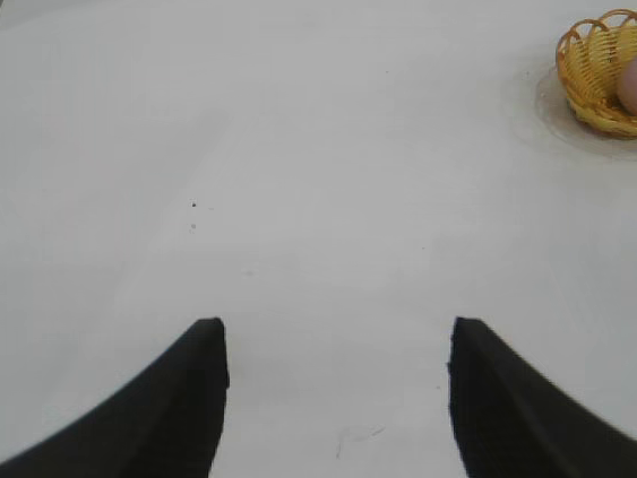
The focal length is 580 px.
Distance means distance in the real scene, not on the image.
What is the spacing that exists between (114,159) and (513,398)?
427mm

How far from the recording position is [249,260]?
0.406 meters

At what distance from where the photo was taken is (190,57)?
20.80 inches

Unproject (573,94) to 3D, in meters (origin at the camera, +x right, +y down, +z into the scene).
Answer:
(0.192, -0.109, 0.434)

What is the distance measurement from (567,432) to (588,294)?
1.091 ft

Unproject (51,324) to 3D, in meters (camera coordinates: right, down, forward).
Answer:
(-0.171, 0.055, 0.384)

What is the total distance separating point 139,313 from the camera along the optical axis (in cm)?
38.6

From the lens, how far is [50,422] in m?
0.349

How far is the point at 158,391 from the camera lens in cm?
9.0

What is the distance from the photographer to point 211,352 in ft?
0.351

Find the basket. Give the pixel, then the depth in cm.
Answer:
[587, 79], 46.2 cm

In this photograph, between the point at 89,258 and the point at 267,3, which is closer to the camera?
the point at 89,258

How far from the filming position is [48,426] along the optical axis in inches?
13.69

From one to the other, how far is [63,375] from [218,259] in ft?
0.387

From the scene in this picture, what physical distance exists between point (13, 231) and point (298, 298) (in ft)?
0.697

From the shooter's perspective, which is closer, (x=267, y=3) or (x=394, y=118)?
(x=394, y=118)

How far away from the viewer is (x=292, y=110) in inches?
19.16

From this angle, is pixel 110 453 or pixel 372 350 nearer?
pixel 110 453
